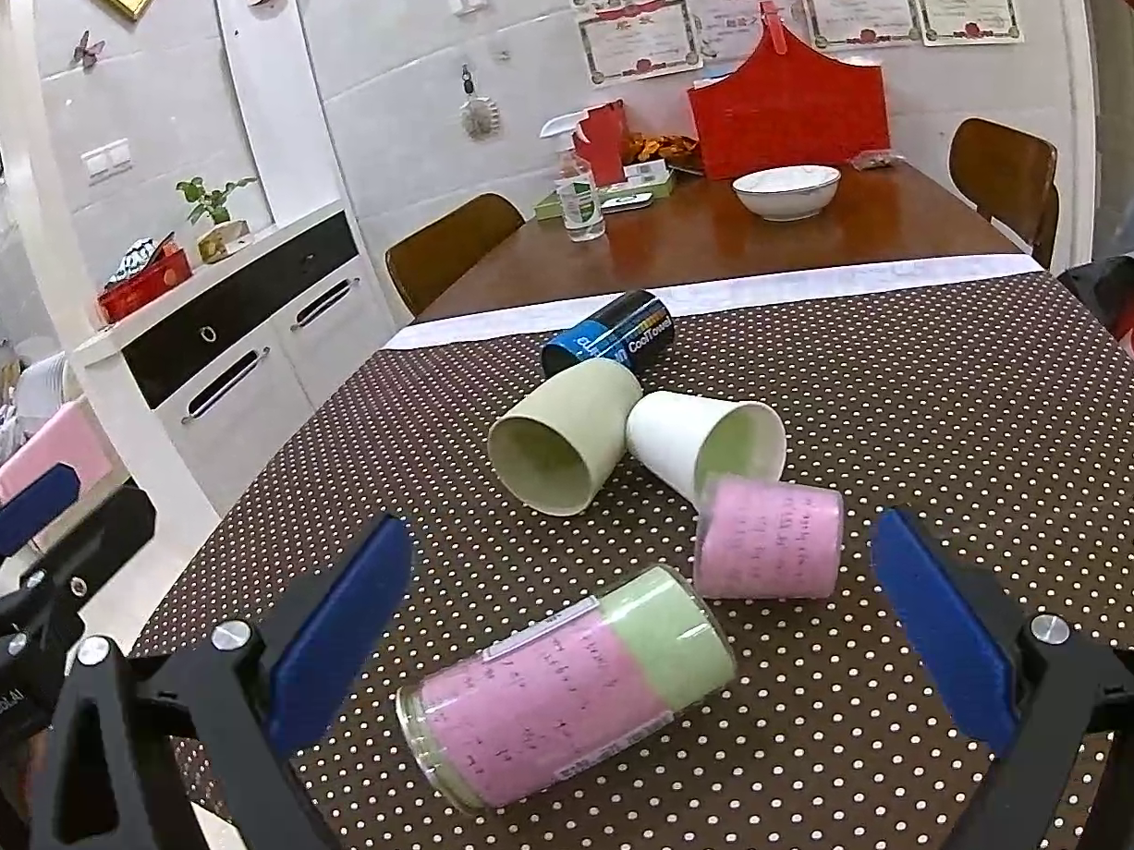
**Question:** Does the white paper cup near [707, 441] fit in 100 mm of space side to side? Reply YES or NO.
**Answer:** YES

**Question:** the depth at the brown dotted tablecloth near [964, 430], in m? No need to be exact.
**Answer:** 0.35 m

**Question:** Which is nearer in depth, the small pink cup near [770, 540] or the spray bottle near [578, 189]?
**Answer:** the small pink cup

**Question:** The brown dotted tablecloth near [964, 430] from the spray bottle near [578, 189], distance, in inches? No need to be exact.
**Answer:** 29 in

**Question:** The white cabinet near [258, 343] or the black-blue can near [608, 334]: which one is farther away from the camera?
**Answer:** the white cabinet

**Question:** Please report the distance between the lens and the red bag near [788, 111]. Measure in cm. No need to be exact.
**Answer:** 108 cm

